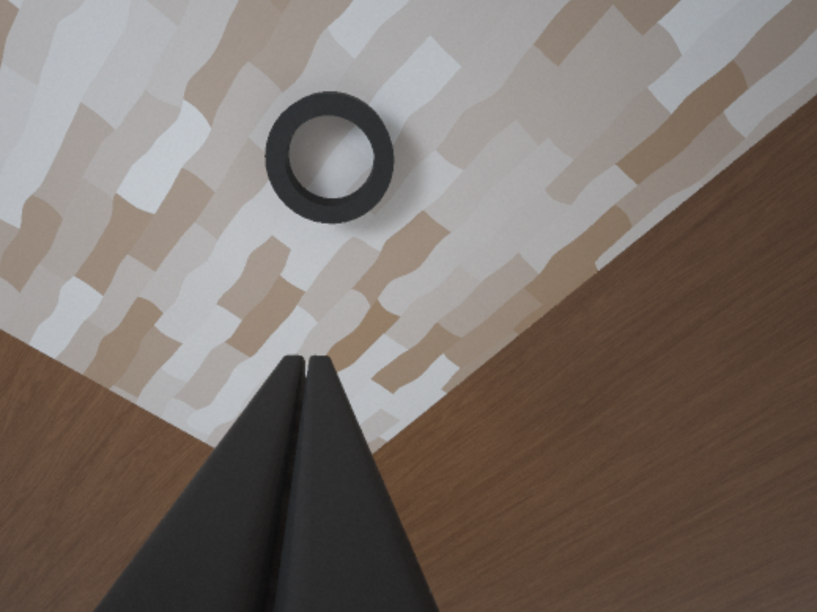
finger alignment to the spot at pixel x=529, y=110: right by 16.4 cm, up by 3.7 cm
fingertip-to-roll of tape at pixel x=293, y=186 lateral offset: left by 3.8 cm
approach-axis distance from the fingertips to the roll of tape: 28.3 cm
jaw tips to the spot at pixel x=529, y=110 forward along the approach axis: 30.0 cm
